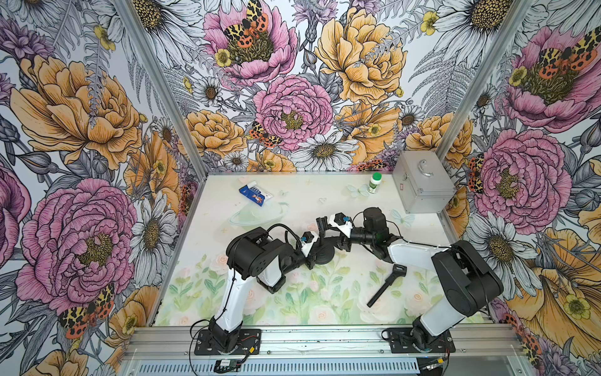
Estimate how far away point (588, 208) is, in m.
0.57
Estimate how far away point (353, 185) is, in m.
1.19
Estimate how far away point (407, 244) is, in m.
0.64
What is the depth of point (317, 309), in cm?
81.9
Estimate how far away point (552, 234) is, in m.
0.65
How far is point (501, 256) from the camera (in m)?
0.82
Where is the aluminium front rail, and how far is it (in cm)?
(155, 340), 78.7 cm
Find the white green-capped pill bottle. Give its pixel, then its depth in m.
(375, 180), 1.096 m
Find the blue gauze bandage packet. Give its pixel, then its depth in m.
(259, 196), 1.097 m
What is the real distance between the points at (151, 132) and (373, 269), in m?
0.97
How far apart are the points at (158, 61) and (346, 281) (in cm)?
105.1
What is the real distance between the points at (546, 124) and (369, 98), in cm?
55.0
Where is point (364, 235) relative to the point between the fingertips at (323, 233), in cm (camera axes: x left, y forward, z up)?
-13.0, -8.0, 0.6
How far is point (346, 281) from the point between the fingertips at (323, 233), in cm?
20.3
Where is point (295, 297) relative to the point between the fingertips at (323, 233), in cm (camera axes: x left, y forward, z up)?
10.0, -1.8, -22.7
